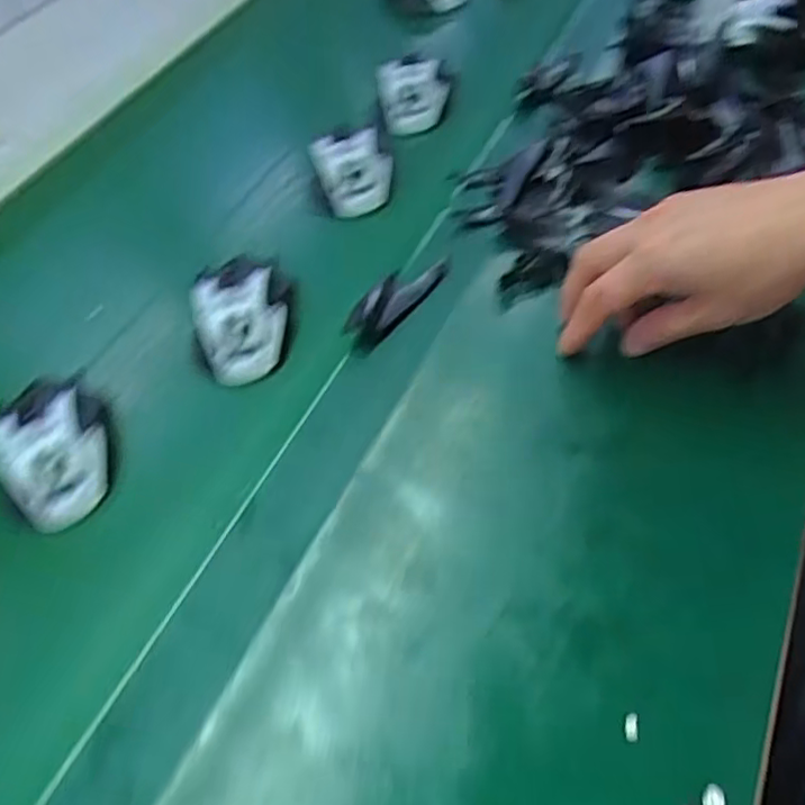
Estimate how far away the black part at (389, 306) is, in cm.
50.6
